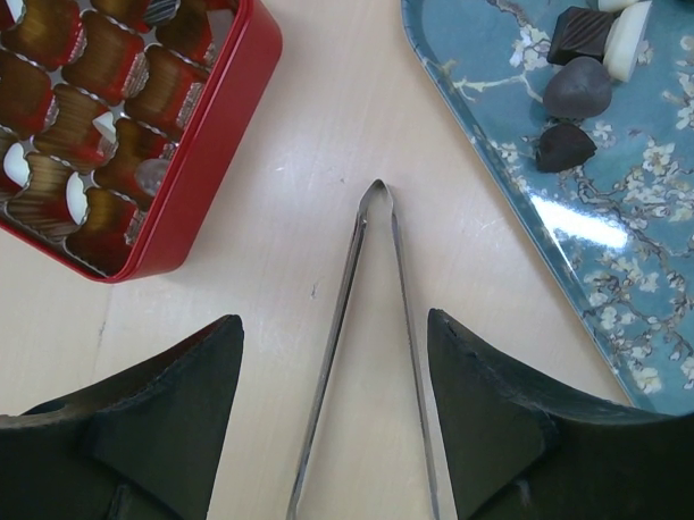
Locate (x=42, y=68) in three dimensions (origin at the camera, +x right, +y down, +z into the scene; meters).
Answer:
(-0.181, -0.114, 0.266)

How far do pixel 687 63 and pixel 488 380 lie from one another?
0.826ft

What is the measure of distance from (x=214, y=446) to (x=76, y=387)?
10.58 inches

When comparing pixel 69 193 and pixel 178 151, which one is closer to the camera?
pixel 178 151

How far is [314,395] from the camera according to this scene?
11.67 inches

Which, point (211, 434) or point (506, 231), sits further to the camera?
point (506, 231)

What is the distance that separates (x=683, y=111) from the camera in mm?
240

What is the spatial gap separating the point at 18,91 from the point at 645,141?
0.371 meters

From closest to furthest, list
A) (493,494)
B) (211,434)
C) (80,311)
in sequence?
(493,494)
(211,434)
(80,311)

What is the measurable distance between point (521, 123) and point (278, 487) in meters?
0.282

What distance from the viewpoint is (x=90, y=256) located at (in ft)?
0.856

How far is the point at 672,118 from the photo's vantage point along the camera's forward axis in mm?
241

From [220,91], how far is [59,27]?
13.4cm

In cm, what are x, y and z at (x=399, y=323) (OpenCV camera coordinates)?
(3.3, 4.0, 28.3)

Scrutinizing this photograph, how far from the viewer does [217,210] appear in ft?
0.977

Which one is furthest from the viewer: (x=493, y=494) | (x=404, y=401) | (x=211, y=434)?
(x=404, y=401)

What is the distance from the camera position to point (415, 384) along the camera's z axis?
284 mm

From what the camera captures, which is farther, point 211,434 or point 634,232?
point 634,232

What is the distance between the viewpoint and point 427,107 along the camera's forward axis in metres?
0.269

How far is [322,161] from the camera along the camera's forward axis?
283 millimetres

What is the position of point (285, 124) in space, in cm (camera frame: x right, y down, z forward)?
(-3.9, -8.6, 28.5)

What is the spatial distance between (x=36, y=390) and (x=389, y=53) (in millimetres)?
345

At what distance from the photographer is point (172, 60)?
0.263m
